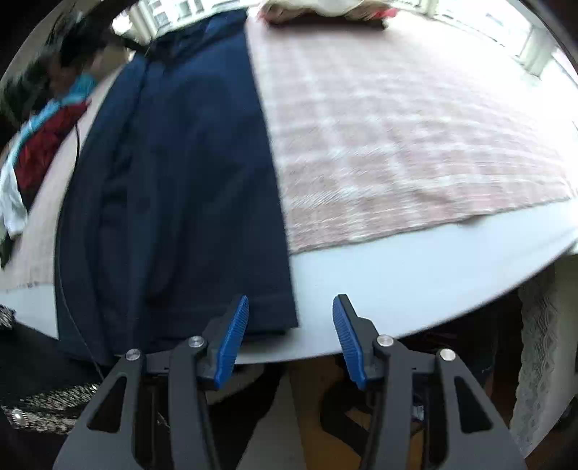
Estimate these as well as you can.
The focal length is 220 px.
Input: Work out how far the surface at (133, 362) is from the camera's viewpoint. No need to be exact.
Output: Roughly 6 centimeters.
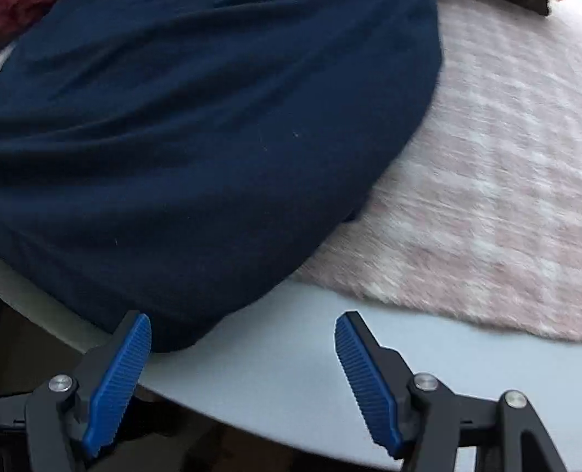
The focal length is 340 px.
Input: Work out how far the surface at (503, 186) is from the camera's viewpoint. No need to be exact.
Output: Roughly 17 centimeters.
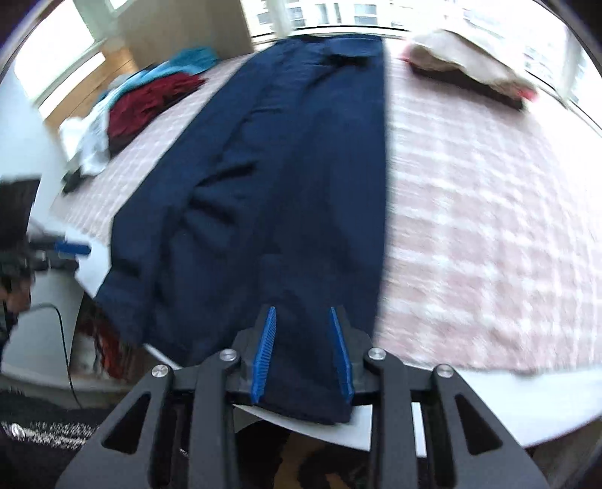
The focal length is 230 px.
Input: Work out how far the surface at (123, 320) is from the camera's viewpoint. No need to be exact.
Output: Roughly 19 centimeters.
